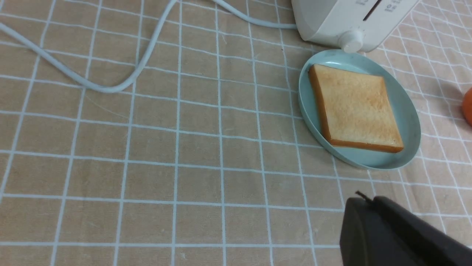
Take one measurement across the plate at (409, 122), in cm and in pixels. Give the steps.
Physical size ≈ 18.3 cm
Opposite edges: (303, 67), (414, 157)
Size in the image = √((414 − 303)² + (157 − 67)²) = 143 px
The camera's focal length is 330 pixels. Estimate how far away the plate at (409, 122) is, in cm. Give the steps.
Distance = focal length × physical size ÷ size in the image = 330 × 18.3 ÷ 143 = 42.2 cm
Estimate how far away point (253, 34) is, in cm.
46.8
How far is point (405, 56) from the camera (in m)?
0.558
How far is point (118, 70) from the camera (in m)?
0.365
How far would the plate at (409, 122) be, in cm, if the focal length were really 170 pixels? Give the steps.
Distance = focal length × physical size ÷ size in the image = 170 × 18.3 ÷ 143 = 21.8 cm
